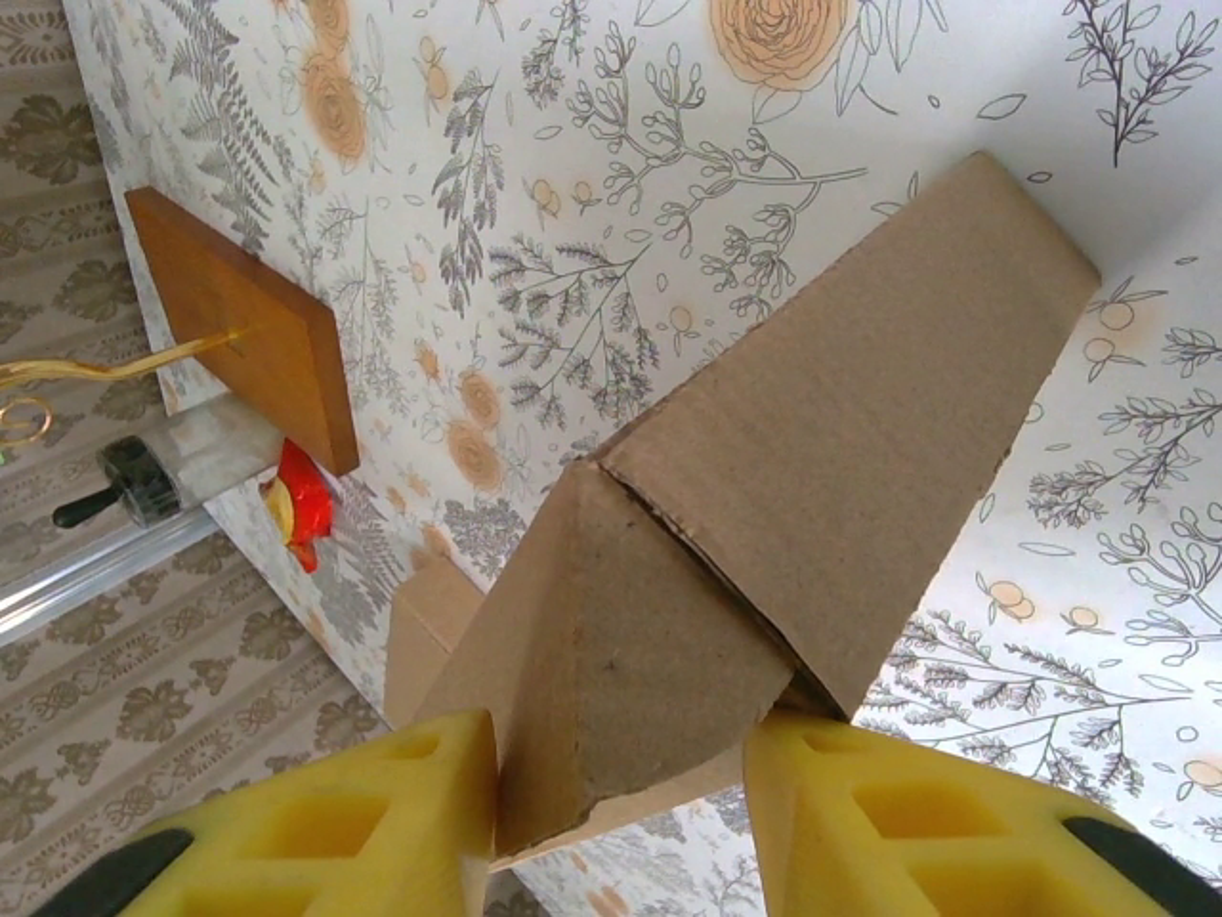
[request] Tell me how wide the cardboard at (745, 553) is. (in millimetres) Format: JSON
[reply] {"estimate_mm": 40}
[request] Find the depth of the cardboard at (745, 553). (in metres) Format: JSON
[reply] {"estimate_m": 0.084}
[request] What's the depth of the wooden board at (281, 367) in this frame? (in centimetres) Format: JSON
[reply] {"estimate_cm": 45.7}
